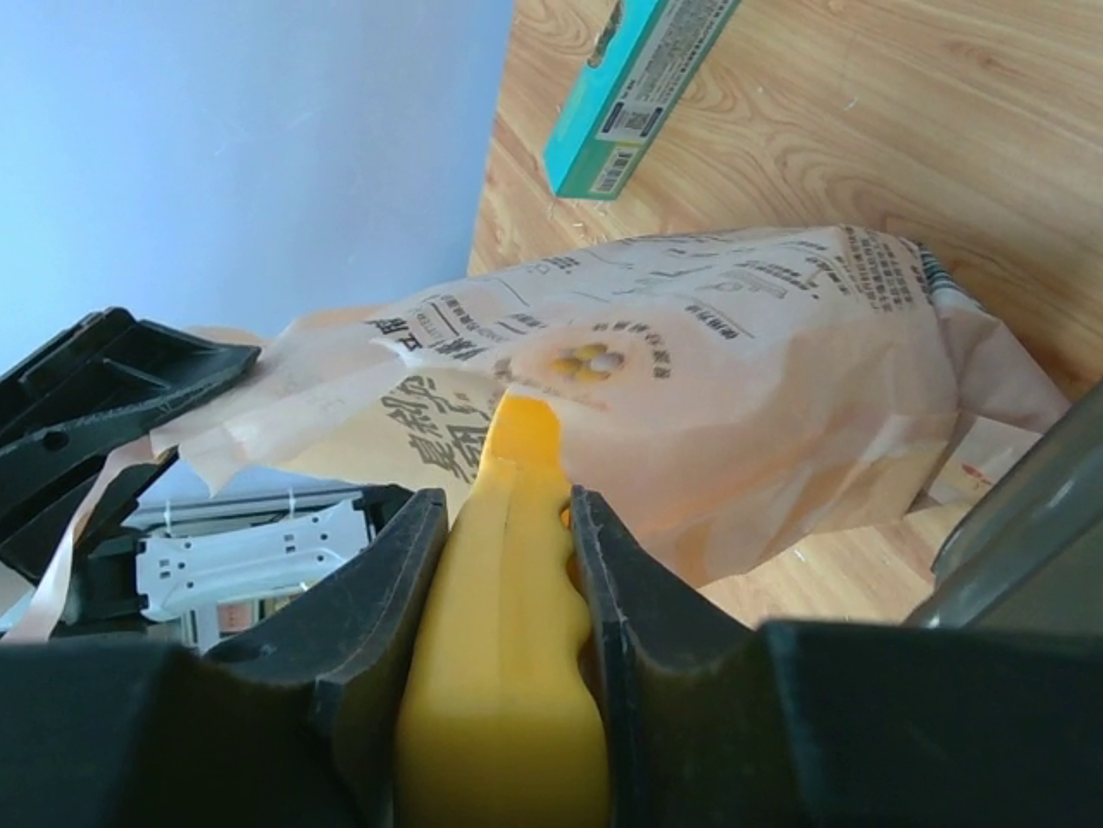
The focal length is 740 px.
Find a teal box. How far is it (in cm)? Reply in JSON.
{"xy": [660, 33], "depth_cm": 40.3}
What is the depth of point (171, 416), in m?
0.277
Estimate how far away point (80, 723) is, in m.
0.032
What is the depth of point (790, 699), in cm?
3.4
